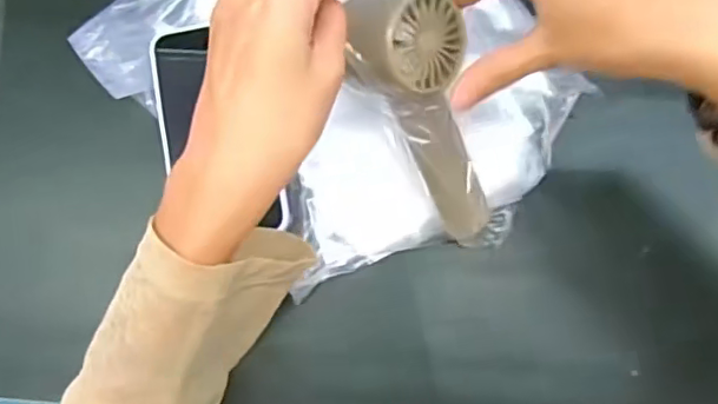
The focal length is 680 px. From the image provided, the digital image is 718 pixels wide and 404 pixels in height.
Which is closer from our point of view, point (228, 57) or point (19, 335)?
point (228, 57)

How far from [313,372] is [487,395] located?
0.14 meters

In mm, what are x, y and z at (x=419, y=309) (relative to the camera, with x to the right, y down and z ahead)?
(47, 85, 537)

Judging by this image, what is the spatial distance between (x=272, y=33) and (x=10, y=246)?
31.3 centimetres

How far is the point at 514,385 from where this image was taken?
0.52 m

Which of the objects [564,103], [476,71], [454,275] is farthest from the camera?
[454,275]

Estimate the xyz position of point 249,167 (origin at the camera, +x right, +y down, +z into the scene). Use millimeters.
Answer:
(-47, -15, 290)

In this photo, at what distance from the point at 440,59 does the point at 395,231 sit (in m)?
0.13

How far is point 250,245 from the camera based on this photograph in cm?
37.1

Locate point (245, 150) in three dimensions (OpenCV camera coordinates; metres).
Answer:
(-0.049, -0.022, 0.289)

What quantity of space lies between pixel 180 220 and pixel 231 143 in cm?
4.2

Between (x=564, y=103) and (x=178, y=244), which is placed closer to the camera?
(x=178, y=244)

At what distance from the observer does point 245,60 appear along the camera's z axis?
0.938 ft

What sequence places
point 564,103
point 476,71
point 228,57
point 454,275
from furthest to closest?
point 454,275, point 564,103, point 476,71, point 228,57

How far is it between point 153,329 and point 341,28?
6.42 inches

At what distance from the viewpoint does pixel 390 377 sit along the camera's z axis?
0.53m

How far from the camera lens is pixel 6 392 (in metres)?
0.46

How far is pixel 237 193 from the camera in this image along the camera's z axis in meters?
0.29

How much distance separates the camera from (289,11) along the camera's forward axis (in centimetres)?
28.1

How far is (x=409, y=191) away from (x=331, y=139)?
2.46 inches

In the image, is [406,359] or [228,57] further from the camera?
[406,359]

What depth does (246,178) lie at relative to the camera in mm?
290

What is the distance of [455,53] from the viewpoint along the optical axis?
0.36 m
